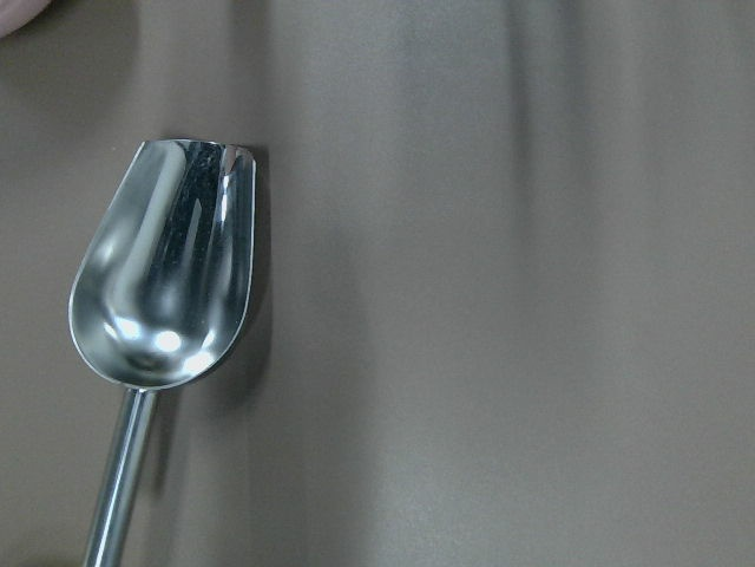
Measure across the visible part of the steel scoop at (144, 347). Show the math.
Real span ~ 7.5 cm
Opposite edges: (68, 311), (202, 375)
Span in the image = sqrt((202 - 68)**2 + (375 - 311)**2) = 148 px
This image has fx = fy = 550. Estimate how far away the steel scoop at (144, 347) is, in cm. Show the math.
Distance from the camera = focal length * real span / span in the image = 550 * 7.5 / 148 = 27.9 cm
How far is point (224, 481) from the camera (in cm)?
32.1
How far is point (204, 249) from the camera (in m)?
0.296
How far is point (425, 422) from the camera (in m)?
0.311
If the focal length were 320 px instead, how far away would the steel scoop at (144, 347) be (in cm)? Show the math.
Distance from the camera = focal length * real span / span in the image = 320 * 7.5 / 148 = 16.2 cm
